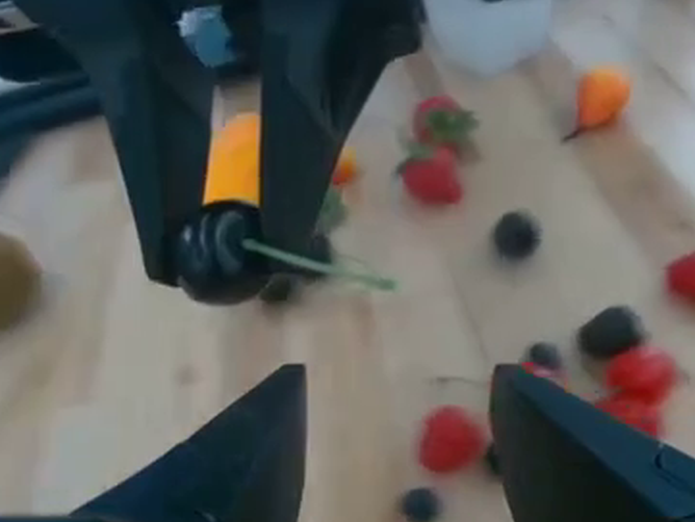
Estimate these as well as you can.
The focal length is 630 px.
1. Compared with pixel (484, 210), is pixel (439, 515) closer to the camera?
yes
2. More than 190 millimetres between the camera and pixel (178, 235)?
no
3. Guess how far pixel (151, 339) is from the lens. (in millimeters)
344
